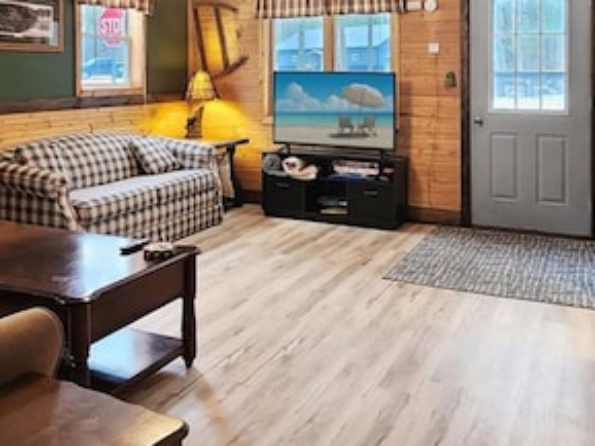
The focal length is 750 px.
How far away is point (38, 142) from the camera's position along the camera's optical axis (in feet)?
17.7

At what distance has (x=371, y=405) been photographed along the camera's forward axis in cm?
300

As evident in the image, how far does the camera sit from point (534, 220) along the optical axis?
622cm

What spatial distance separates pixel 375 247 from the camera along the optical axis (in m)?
5.75

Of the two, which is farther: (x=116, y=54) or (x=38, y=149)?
(x=116, y=54)

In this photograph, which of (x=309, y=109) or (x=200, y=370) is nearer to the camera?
(x=200, y=370)

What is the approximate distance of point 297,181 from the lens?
667 centimetres

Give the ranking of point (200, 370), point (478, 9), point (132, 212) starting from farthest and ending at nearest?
point (478, 9) > point (132, 212) > point (200, 370)

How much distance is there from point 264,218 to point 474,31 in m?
2.41

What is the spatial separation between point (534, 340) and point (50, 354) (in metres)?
2.64

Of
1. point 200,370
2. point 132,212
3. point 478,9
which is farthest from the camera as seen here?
point 478,9

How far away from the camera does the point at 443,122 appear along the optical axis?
6515mm

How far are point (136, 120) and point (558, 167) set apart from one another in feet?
12.2

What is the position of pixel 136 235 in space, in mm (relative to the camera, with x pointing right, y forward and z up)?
(-1147, 5348, -87)

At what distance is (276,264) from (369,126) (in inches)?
77.6

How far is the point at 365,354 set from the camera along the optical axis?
356cm

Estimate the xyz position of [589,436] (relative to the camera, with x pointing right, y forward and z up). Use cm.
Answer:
(106, 274, -78)

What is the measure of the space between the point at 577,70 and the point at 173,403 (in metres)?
4.41

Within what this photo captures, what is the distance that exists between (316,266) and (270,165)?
1.88 meters

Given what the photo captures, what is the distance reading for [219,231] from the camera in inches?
245

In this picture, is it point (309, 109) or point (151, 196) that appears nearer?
point (151, 196)

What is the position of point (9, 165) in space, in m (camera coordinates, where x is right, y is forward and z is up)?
(-1.94, 5.03, 0.39)

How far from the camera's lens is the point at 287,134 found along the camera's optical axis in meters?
6.95
